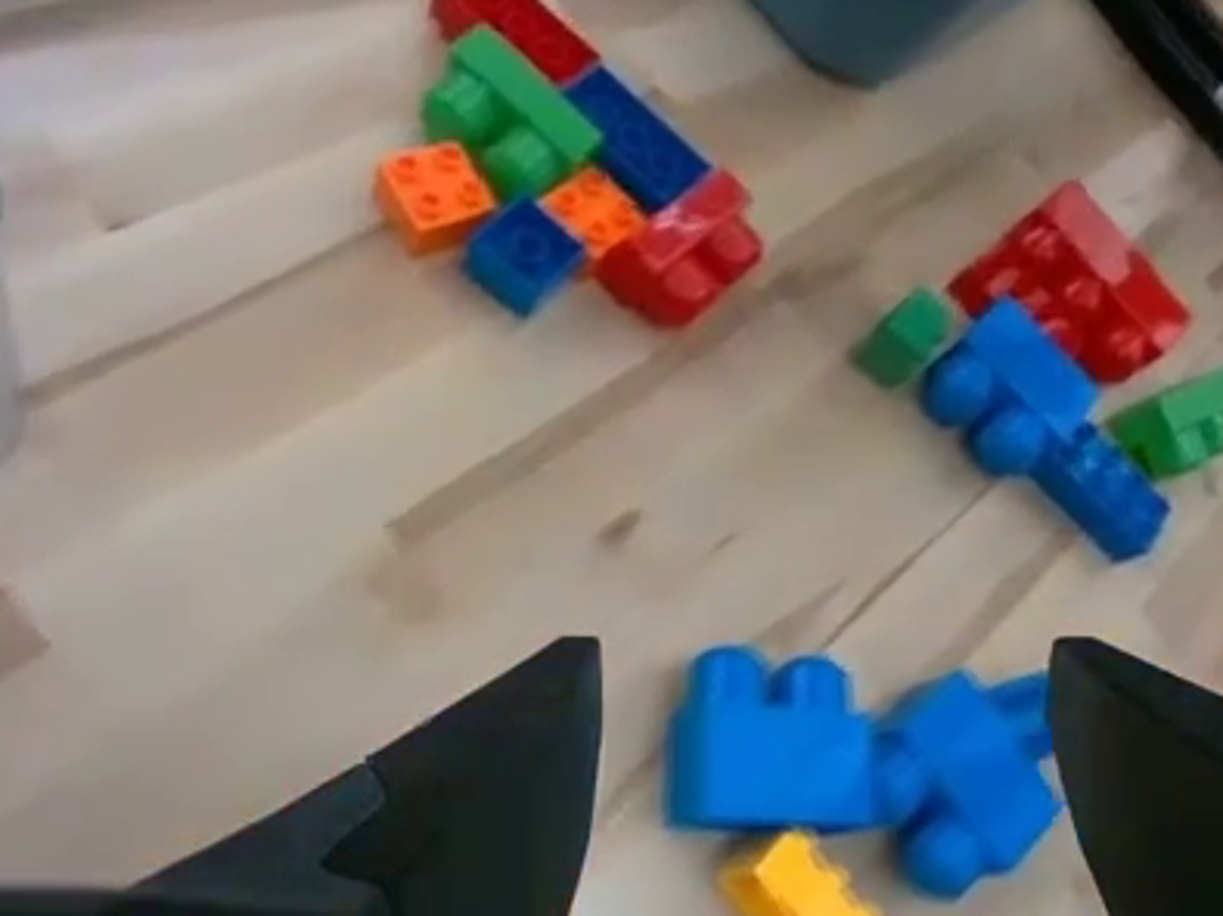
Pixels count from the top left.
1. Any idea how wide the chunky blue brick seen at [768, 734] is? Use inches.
2.8 inches.
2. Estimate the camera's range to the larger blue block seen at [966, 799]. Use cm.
35.3 centimeters.
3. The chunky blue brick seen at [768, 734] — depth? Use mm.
330 millimeters.
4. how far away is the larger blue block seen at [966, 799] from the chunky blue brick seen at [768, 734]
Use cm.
8.0 centimeters.
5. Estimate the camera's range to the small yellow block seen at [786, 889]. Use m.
0.315 meters.
